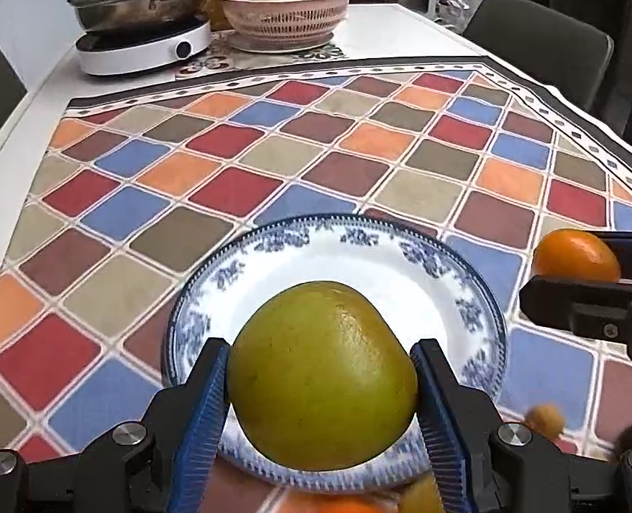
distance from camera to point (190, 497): 71 mm
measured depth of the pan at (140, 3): 581 mm
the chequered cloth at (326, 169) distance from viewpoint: 441 mm
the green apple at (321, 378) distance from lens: 90 mm
